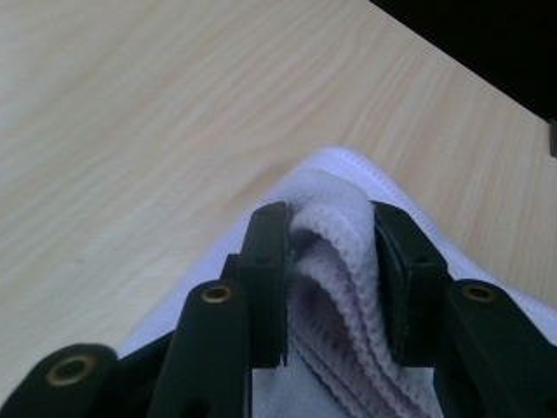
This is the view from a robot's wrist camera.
From the viewpoint of this photo, the towel at (340, 262) is 9.1cm away.
From the viewpoint of this photo, the spot at pixel (93, 128) is 17.8cm away.
From the viewpoint of this photo, the spot at pixel (547, 321) is 19.0cm away.
From the viewpoint of this photo, the spot at pixel (261, 136) is 20.6cm away.
From the viewpoint of this photo, the spot at pixel (211, 131) is 19.8cm away.
From the viewpoint of this photo, the spot at pixel (14, 380) is 12.4cm away.
The image puts the spot at pixel (7, 56) at a depth of 18.3cm.
The vector from the spot at pixel (7, 56) to the towel at (340, 262) has a length of 19.1cm.
